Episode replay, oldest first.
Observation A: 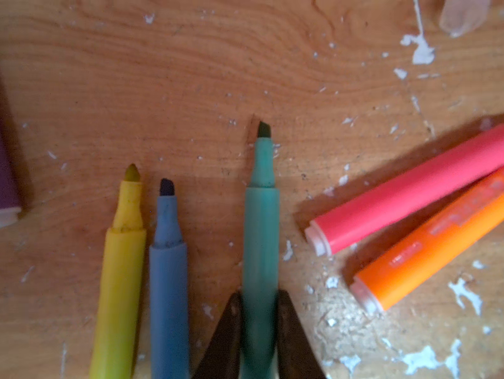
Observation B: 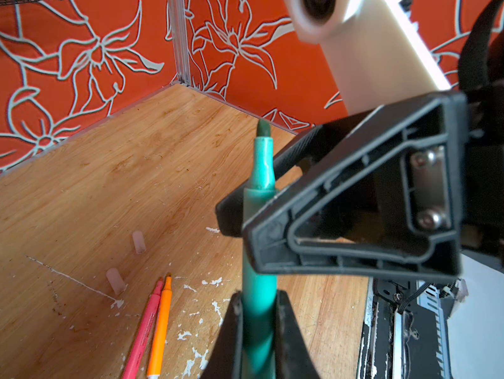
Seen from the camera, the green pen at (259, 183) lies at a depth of eight centimetres.
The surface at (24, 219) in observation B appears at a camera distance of thirty-eight centimetres.
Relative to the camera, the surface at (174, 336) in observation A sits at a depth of nine centimetres.
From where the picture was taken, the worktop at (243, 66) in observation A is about ten centimetres away.
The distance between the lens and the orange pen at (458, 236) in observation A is nine centimetres.
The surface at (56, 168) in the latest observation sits forty-six centimetres from the camera.
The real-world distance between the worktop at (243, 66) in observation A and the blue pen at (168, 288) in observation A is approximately ten centimetres.
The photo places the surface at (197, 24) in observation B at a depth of sixty-five centimetres.
